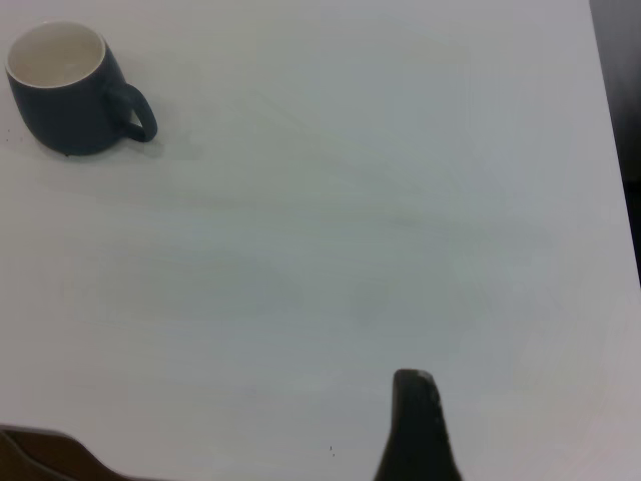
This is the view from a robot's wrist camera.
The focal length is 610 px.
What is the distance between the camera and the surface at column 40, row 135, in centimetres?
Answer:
The surface at column 40, row 135 sits about 54.3 centimetres away.
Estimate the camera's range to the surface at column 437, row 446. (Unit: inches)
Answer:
The camera is 3.8 inches from the surface at column 437, row 446.
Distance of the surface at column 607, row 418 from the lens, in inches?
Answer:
18.4 inches or so.
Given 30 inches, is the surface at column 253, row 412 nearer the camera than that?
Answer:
yes
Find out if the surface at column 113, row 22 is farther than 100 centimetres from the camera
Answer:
no
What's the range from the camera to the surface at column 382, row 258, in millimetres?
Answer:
Roughly 526 millimetres from the viewpoint.
